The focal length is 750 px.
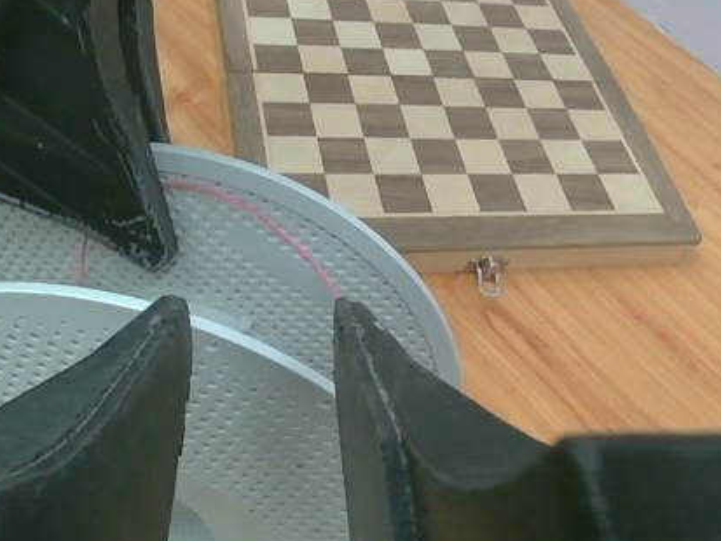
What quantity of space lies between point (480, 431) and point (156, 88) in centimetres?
16.6

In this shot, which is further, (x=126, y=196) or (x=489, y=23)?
(x=489, y=23)

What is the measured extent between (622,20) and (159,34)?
397mm

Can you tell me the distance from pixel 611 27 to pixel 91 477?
0.66 m

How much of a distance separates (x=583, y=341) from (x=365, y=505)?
372 millimetres

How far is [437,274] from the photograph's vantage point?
45.3cm

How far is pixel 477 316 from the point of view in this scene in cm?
44.3

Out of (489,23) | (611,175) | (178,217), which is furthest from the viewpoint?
(489,23)

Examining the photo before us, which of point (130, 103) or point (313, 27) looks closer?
point (130, 103)

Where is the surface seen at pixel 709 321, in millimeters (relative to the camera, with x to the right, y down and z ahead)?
(213, 31, 482)

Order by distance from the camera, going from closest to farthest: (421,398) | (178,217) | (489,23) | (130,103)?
(421,398) < (130,103) < (178,217) < (489,23)

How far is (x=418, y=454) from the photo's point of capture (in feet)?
0.24

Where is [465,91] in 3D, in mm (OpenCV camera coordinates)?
(71, -123, 516)

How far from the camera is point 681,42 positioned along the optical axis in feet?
2.15

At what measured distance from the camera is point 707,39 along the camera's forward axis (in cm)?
63.8

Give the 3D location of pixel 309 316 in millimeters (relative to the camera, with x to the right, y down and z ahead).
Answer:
(-16, 14, 230)

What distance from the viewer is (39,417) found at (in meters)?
0.09

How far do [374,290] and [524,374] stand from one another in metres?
0.23

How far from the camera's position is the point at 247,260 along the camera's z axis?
227 mm

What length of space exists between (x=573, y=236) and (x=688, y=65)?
27.4cm

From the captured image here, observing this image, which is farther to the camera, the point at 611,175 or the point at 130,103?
the point at 611,175

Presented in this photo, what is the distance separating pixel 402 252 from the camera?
429 mm

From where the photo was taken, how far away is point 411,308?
224 mm
